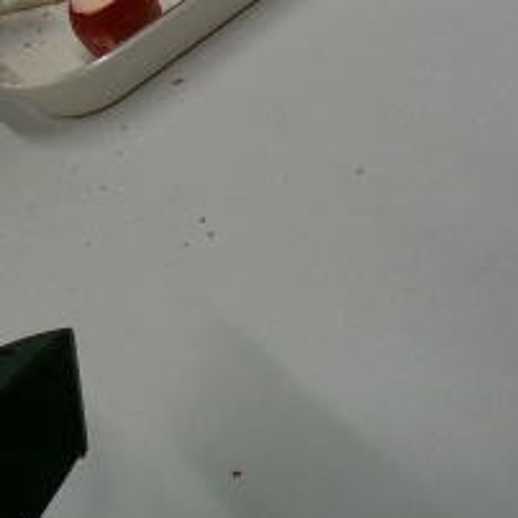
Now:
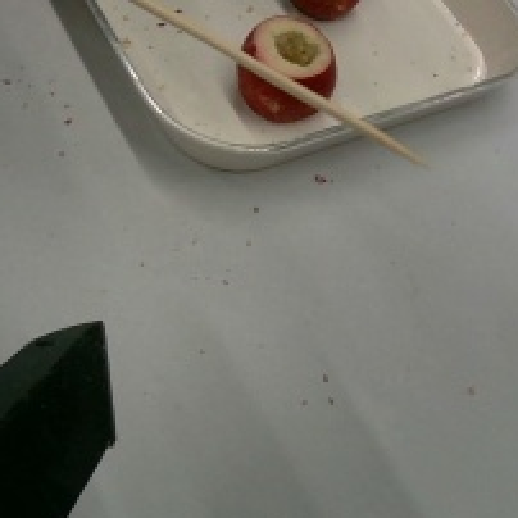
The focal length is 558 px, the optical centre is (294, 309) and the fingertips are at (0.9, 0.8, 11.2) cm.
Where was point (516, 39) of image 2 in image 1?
out of view
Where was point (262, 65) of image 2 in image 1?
[83, 0]
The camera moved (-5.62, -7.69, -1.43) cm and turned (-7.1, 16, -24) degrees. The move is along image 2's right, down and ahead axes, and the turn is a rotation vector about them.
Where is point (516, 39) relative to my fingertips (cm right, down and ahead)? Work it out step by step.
Same point in image 1: out of view, so can't triangulate
Depth by eye ≈ 20.7 cm
Right of the camera = (x − centre x) × depth / focal length = (516 − 294) × 20.7 / 558 = 8.2 cm
Down from the camera = (y − centre y) × depth / focal length = (39 − 309) × 20.7 / 558 = -10.0 cm
Offset = (right, down, depth) − fingertips = (8.2, -10.0, 20.7) − (0.9, 0.8, 11.2) = (7.3, -10.8, 9.5) cm
Would closing now pinch that exact spot? no
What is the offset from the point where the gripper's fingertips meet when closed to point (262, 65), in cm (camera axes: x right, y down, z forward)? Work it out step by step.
Same point in image 1: (83, 0)
Lens distortion: small
Corrected for the turn = (83, 0) rotated by (7.1, -16, 24) degrees = (59, -258)
Shift in y = -258 − 65 = -323 px
Pixels from centre = -258 − 309 = -567 px
Depth = (focal length × move down − pixels from centre × move ahead) / shift = (558 × (-7.69) − (-567) × (-1.43)) / (-323) = (-4291.02 − 810.81) / (-323) = -5101.83 / (-323) = 15.8 cm
Right of the camera = (x − centre x) × depth / focal length = (262 − 294) × 15.8 / 558 = -0.9 cm
Down from the camera = (y − centre y) × depth / focal length = (65 − 309) × 15.8 / 558 = -6.9 cm
Offset = (right, down, depth) − fingertips = (-0.9, -6.9, 15.8) − (0.9, 0.8, 11.2) = (-1.8, -7.7, 4.6) cm
Would closing now pinch that exact spot? no
